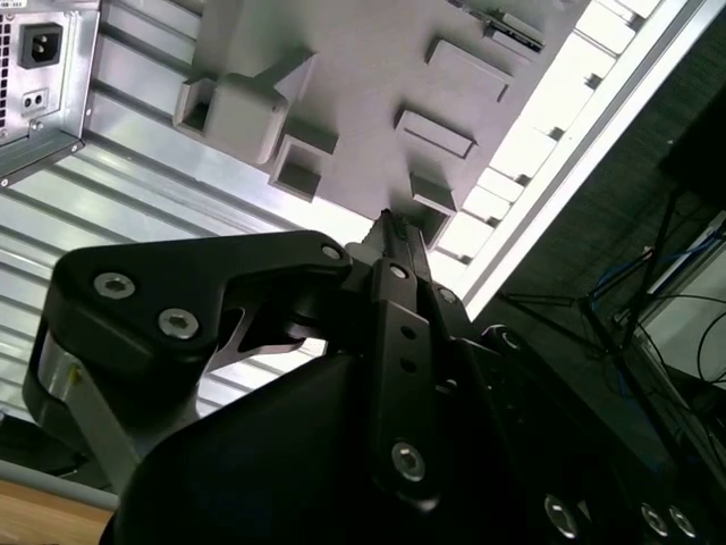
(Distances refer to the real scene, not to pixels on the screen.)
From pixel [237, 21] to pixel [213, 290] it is 26.8 cm.
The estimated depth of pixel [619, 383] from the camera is 153.0 cm.
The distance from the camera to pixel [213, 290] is 8.5 cm.
